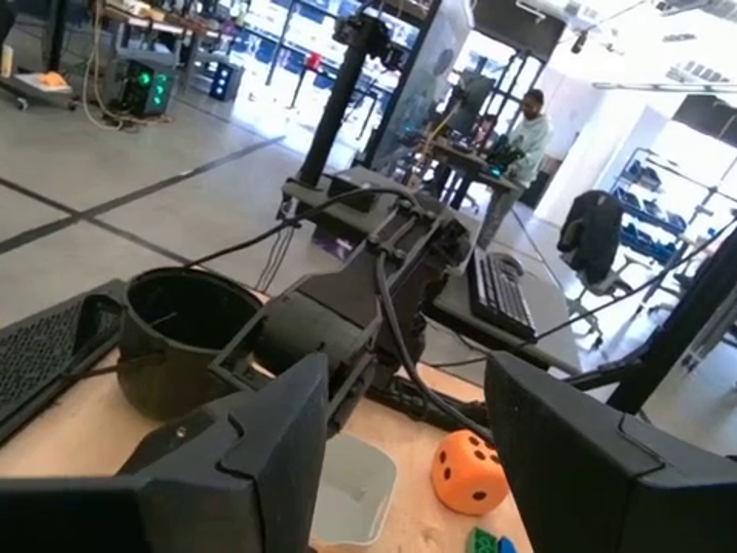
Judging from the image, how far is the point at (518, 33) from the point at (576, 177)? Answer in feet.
5.3 feet

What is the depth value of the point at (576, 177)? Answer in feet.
16.9 feet

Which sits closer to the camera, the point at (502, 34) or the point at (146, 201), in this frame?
the point at (146, 201)

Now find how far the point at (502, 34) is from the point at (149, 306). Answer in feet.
18.1 feet

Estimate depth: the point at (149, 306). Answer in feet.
2.1 feet

